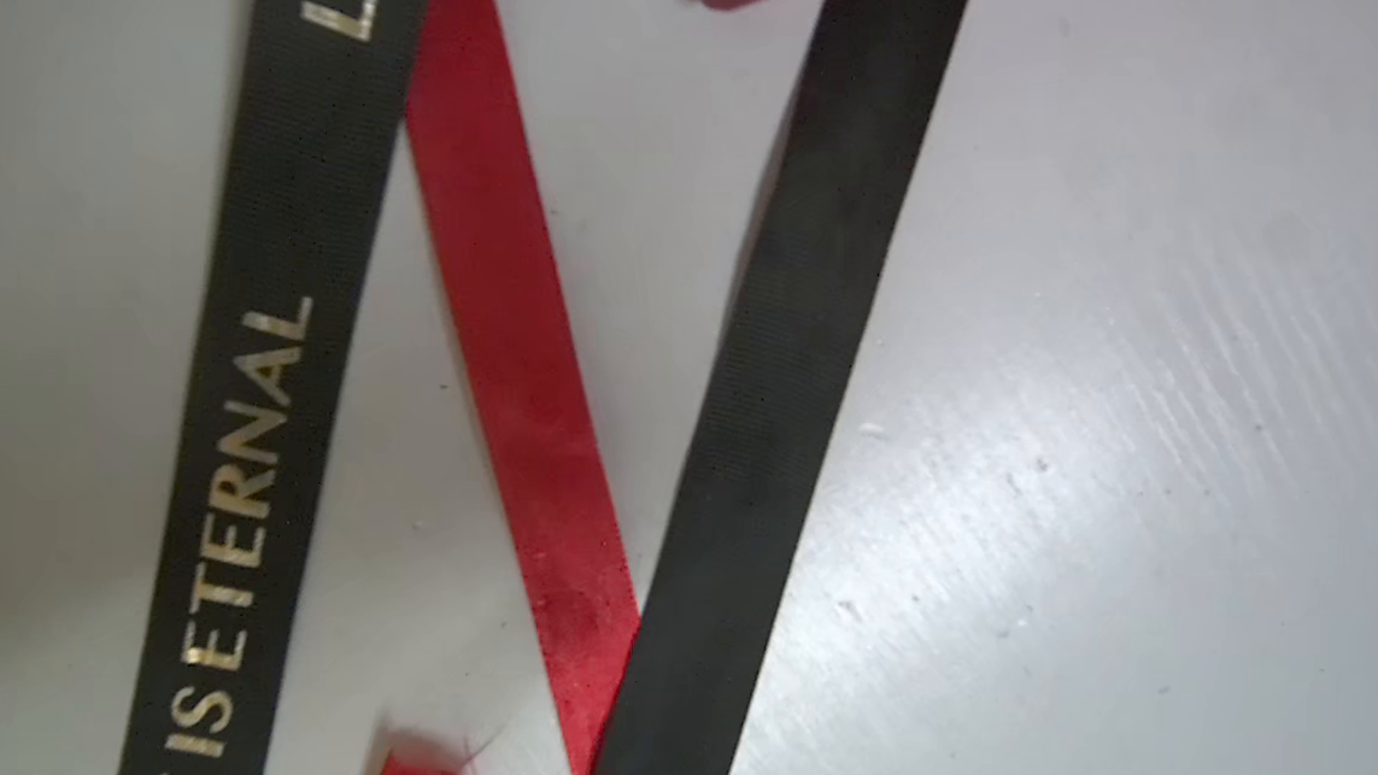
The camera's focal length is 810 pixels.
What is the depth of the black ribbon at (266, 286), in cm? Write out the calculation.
Physical size ≈ 2.5 cm
Edge pixels: (208, 276), (357, 302)
Size in pixels = √((357 - 208)² + (302 - 276)²) = 151 px
Depth = focal length · physical size / size in pixels = 810 · 2.5 / 151 = 13.4 cm
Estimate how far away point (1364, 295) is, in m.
0.160
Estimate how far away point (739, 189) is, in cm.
14.4
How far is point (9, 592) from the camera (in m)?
0.141
